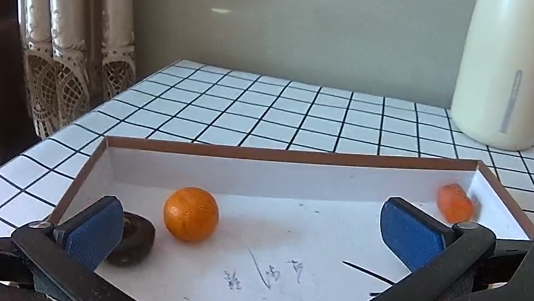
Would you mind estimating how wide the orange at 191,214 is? 3.8 centimeters
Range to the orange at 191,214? 26.9 centimeters
